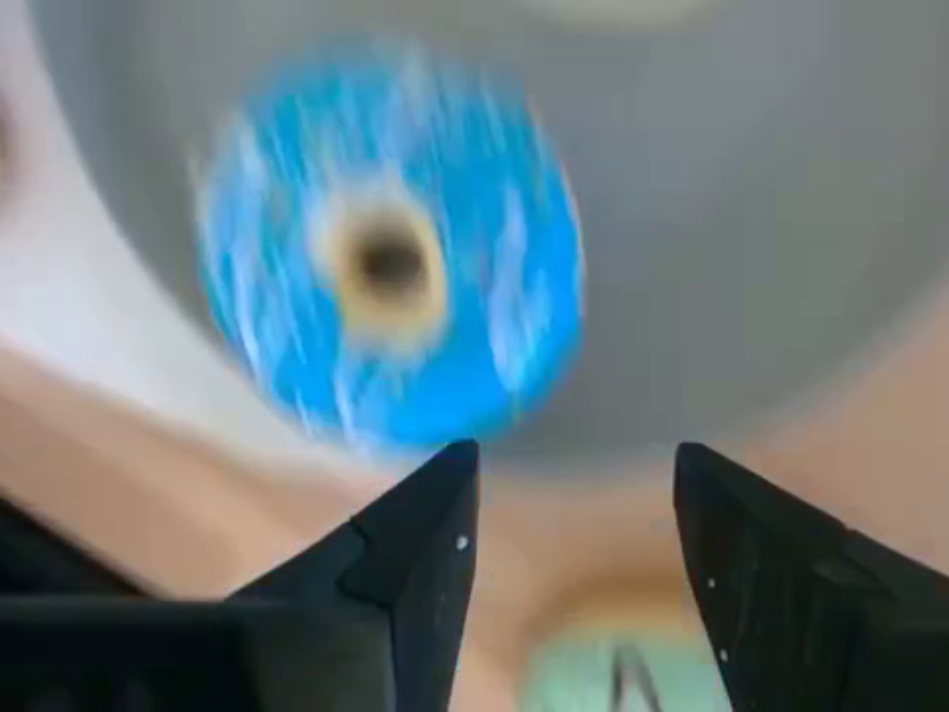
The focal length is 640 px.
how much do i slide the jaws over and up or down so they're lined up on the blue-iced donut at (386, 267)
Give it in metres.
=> 0.039 metres to the left, 0.027 metres up
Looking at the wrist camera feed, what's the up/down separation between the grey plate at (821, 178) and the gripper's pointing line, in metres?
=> 0.044 metres up
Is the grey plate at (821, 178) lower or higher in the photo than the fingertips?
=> Higher
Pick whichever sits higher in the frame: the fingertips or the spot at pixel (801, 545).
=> The fingertips
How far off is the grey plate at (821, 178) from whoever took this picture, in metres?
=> Approx. 0.134 metres
